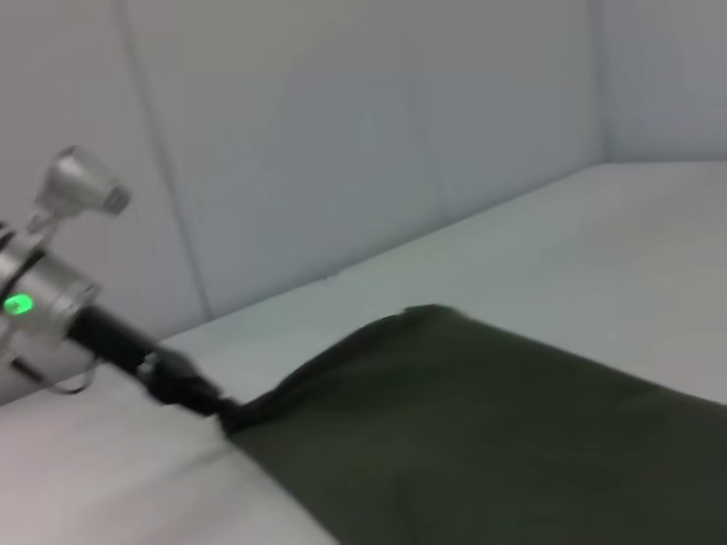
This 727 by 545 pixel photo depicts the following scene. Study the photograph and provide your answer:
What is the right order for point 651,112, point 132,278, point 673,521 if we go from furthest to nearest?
point 651,112
point 132,278
point 673,521

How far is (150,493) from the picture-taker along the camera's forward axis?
51.0cm

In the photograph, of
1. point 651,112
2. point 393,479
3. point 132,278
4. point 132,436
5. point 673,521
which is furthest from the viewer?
point 651,112

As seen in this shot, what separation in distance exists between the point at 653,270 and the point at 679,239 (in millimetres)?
99

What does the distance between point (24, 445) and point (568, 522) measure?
1.686 ft

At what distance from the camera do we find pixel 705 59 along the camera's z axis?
1021 mm

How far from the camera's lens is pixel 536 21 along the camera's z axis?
43.75 inches

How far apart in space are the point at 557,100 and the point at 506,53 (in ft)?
0.438

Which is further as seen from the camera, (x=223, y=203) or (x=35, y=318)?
(x=223, y=203)

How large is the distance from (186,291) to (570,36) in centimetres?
75.3

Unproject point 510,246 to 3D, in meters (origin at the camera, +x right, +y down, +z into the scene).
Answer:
(0.182, -0.037, 0.892)

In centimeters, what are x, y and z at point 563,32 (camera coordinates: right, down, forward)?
(31.9, -40.0, 114.3)

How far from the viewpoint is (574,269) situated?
75.5cm

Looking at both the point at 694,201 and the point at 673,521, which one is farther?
the point at 694,201

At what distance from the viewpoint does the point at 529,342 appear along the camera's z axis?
598 millimetres

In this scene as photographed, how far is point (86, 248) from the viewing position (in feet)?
2.687

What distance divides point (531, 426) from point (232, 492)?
21.2 cm

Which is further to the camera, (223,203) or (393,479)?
(223,203)

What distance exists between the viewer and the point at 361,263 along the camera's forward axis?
987 mm

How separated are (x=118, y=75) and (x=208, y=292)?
0.284 m

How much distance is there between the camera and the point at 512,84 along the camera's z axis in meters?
1.109

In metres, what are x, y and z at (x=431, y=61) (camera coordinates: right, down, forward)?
(0.090, -0.316, 1.023)

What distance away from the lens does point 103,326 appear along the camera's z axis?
0.513 meters
